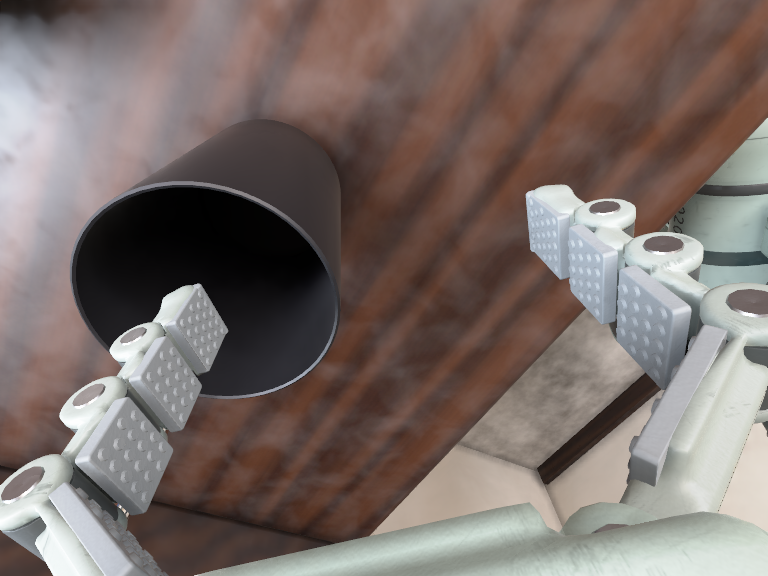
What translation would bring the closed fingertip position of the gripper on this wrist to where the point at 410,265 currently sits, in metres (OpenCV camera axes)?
(0.026, -0.009, 0.169)

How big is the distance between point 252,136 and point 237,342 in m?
0.105

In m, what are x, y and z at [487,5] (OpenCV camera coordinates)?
(0.058, -0.160, 0.235)

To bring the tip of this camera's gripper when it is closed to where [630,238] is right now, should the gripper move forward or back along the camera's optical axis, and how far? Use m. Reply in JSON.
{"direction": "back", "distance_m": 0.046}

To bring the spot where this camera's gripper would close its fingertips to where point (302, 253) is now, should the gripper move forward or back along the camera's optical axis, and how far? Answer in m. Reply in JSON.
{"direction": "forward", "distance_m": 0.145}

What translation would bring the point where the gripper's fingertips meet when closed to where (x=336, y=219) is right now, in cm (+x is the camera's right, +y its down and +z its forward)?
(-1.8, -2.6, 6.0)

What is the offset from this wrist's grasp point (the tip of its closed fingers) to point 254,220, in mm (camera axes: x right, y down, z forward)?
(-82, -38, 132)

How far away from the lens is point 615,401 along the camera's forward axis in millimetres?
1809

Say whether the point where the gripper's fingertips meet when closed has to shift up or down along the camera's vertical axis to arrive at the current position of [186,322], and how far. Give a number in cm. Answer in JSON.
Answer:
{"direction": "down", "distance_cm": 1.9}

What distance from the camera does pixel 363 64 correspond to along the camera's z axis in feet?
0.806

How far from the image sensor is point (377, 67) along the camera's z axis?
0.810ft

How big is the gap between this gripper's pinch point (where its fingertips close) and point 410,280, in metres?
0.178

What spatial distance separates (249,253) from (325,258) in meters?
0.158

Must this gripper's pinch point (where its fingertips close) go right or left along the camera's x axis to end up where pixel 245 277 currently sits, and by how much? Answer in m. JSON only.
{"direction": "left", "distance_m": 0.083}

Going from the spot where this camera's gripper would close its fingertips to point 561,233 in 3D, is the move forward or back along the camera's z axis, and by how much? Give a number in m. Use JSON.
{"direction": "back", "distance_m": 0.028}

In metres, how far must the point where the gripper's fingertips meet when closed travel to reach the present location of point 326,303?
0.064

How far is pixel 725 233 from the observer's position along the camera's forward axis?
71.4 cm

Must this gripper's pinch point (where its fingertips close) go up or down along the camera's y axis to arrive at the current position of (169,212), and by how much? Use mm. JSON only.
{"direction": "up", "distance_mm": 33}

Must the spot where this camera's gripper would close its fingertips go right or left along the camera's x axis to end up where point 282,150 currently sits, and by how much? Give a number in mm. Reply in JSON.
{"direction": "left", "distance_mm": 43}

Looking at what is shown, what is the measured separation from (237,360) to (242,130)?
0.120 meters
